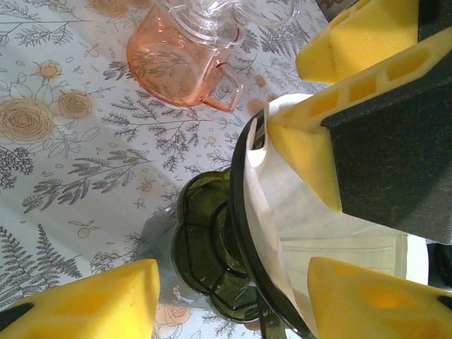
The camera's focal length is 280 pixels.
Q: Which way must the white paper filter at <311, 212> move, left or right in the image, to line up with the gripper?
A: left
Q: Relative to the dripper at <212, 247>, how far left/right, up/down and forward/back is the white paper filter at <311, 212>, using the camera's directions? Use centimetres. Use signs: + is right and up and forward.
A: (+5.6, +1.9, +0.1)
